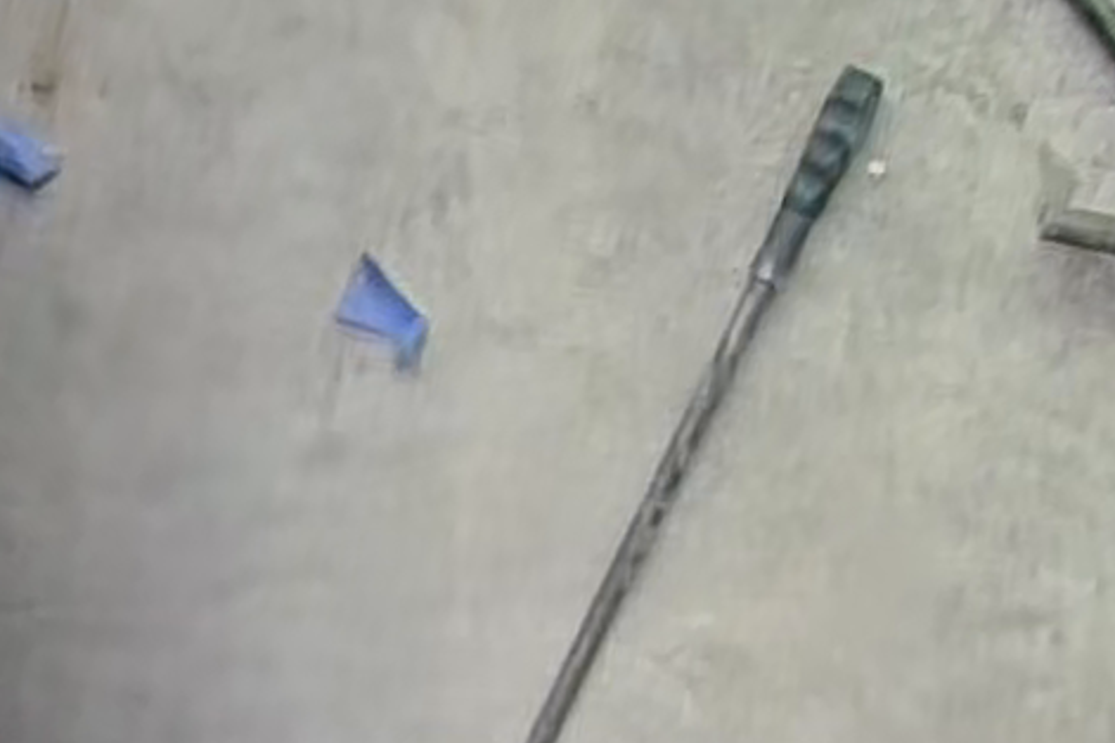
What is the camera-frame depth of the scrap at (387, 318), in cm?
101.5
